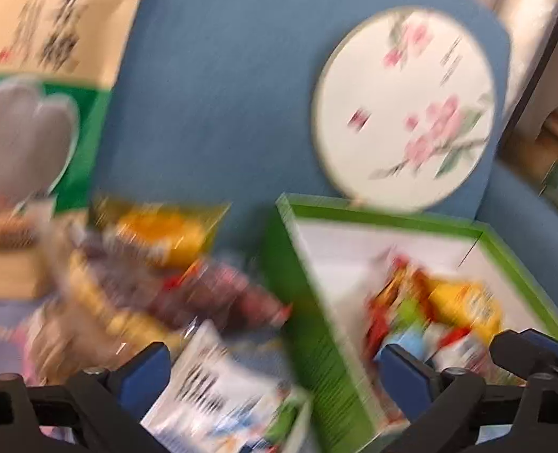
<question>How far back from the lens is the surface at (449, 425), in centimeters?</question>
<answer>6.5 centimeters</answer>
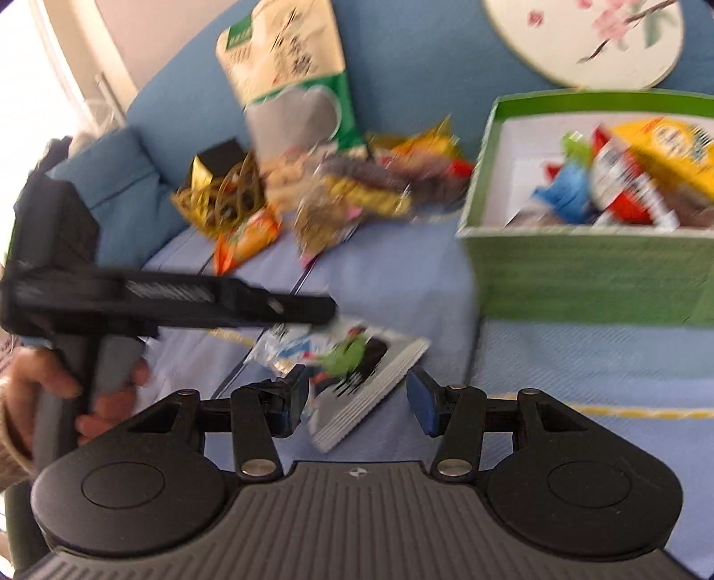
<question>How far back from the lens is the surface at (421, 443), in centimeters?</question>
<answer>14.7 centimeters</answer>
